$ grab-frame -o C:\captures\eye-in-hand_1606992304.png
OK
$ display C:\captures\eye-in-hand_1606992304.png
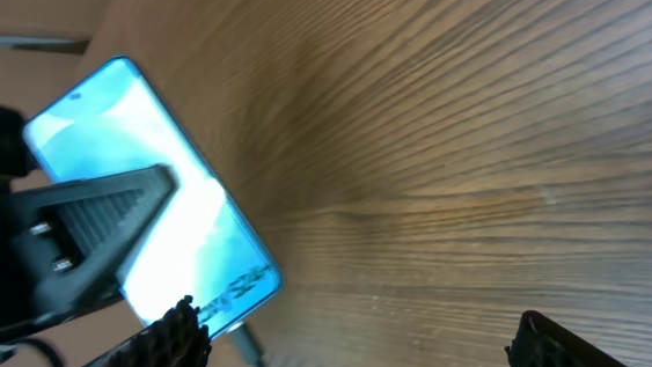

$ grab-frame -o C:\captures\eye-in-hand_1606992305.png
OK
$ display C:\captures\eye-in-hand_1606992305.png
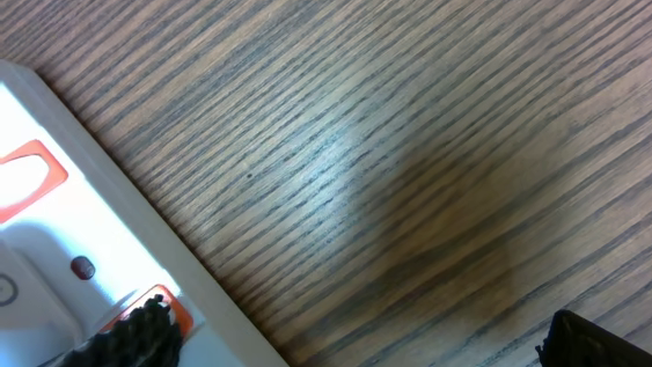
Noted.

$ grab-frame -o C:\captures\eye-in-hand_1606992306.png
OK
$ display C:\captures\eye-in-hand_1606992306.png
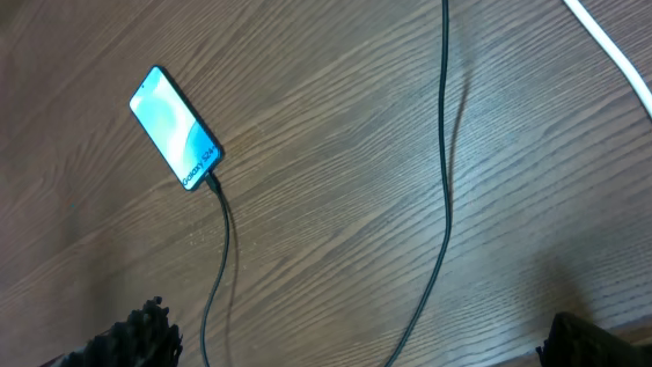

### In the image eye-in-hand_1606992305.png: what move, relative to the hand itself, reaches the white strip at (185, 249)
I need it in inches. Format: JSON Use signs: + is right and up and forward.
{"right_in": -2.3, "up_in": 0.2, "forward_in": 1.1}

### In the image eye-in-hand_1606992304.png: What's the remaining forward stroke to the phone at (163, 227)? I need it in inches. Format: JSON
{"result_in": 4.0}

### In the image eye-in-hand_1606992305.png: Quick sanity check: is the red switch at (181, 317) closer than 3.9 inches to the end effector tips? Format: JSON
{"result": true}

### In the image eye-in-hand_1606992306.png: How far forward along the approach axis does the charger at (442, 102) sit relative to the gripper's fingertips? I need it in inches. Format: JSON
{"result_in": 11.6}

